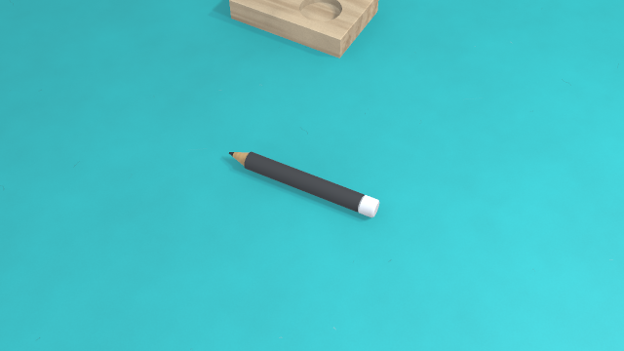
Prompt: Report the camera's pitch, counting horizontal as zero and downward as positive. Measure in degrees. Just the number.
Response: 51

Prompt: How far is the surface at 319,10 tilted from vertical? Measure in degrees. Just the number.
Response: 90

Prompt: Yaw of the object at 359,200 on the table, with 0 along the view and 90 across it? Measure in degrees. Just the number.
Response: 64

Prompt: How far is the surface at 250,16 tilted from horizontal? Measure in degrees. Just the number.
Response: 90

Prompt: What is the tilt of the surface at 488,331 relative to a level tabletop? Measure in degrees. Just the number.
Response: 0

